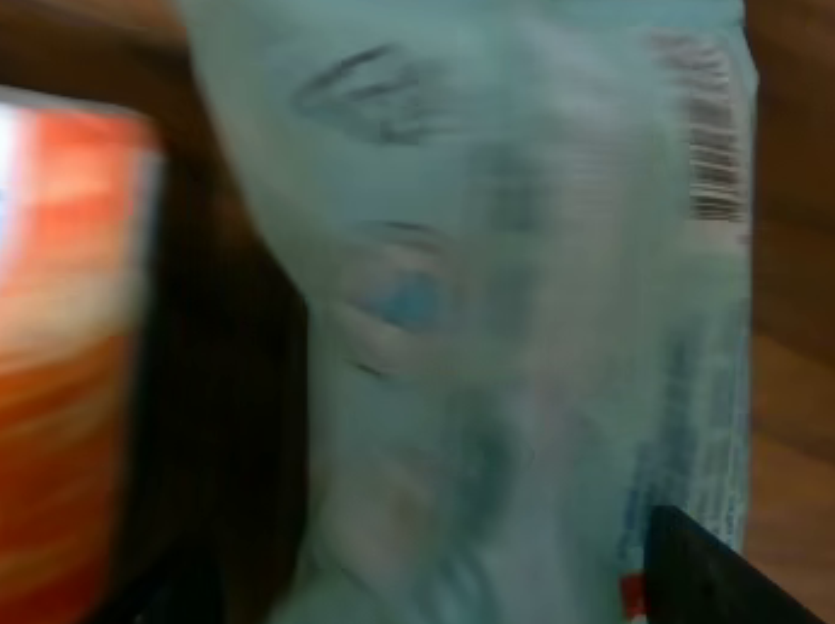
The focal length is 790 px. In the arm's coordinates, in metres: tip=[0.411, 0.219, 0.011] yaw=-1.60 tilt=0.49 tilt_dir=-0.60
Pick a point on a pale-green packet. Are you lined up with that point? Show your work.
Pale-green packet: pixel (485, 124)
Going straight down, the gripper lands at: (405, 585)
Error right in the image ≈ 0.011 m
Error up in the image ≈ 0.058 m
Image right, in the arm's axes = (cos(yaw), sin(yaw)) = (cos(-1.60), sin(-1.60)) = (-0.029, -1.000)
Image up, in the arm's axes = (-sin(yaw), cos(yaw)) = (1.000, -0.029)
Move = error right × image right + error up × image up = 0.011 × (-0.029, -1.000) + 0.058 × (1.000, -0.029) = (0.058, -0.013) m
Goal = tip + move = (0.411, 0.219) + (0.058, -0.013) = (0.469, 0.206) m
Length of the move = √(0.058² + (-0.013)²) = 0.059 m
Lined up (within 0.02 m)? 0.059 ≥ 0.02, so no
